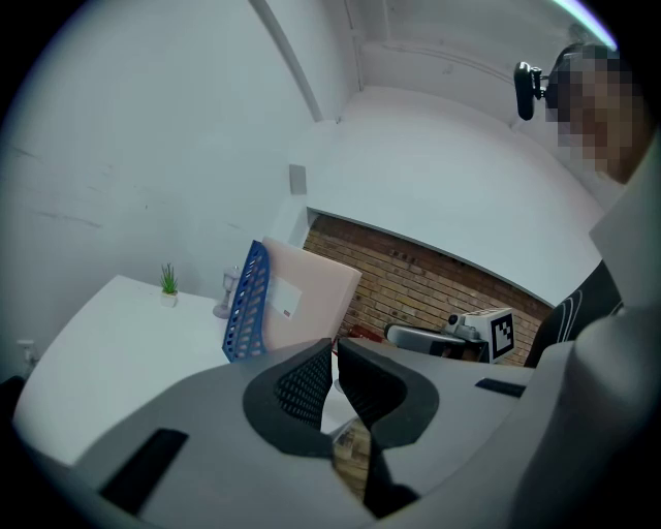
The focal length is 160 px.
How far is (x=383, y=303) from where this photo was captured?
3.435 feet

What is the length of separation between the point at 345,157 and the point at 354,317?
121.3 cm

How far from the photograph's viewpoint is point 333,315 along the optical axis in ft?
0.726

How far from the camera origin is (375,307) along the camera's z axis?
1057mm

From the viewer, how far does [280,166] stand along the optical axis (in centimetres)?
89.6

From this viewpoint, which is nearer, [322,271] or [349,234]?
[322,271]

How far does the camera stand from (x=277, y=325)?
25.8cm

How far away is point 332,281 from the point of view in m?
0.234

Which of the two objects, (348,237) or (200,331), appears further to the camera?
(348,237)

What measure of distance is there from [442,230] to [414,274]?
34.7 cm

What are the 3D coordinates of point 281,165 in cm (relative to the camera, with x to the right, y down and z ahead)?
(-32.8, -64.2, 89.7)

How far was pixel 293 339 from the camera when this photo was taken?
24.0cm

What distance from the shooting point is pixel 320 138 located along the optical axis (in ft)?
3.401

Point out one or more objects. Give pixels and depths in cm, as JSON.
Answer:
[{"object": "folder", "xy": [309, 301], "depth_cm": 24.3}]

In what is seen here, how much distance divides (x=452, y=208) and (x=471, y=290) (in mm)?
602

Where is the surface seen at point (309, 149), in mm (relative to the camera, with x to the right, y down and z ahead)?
(-166, -853, 1001)

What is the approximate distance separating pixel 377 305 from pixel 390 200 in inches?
28.55

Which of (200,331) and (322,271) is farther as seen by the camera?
(200,331)
